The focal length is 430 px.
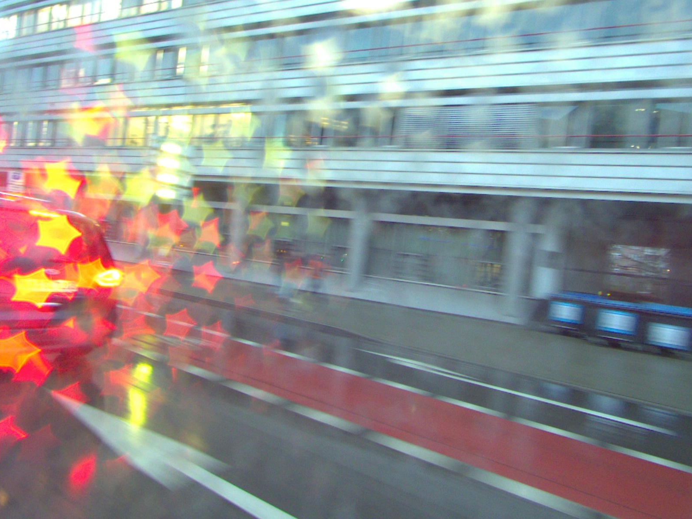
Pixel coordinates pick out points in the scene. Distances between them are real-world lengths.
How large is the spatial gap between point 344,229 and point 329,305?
459 centimetres

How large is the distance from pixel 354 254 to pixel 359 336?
7115mm

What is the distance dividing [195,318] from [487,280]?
11492 mm

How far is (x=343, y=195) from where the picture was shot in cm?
1813

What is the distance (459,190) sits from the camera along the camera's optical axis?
15.0 m

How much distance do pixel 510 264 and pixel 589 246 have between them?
5.55 meters

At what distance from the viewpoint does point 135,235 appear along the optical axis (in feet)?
53.4

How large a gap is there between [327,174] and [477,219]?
6057mm

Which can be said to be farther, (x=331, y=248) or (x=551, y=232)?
(x=331, y=248)

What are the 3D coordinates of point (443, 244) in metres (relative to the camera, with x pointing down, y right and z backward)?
(-0.57, 3.80, -16.50)

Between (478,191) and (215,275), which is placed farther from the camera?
(215,275)

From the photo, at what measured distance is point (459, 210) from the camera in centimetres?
1614

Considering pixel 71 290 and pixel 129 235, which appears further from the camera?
pixel 129 235

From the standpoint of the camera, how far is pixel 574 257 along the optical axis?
1677 cm

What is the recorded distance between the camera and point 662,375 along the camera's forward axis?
9.36 meters

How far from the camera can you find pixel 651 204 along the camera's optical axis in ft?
42.6

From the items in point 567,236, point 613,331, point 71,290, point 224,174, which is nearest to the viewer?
point 71,290

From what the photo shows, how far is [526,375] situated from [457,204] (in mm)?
9122

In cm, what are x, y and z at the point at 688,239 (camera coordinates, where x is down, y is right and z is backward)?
(-85, 1518, -1869)

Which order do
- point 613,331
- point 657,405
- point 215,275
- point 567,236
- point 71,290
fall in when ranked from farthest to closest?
point 215,275, point 567,236, point 613,331, point 657,405, point 71,290

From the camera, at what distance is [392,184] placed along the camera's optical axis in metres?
16.0

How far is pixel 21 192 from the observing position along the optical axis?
822 inches

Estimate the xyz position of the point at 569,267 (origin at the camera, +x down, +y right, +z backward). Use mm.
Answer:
(294, 8728, -16506)
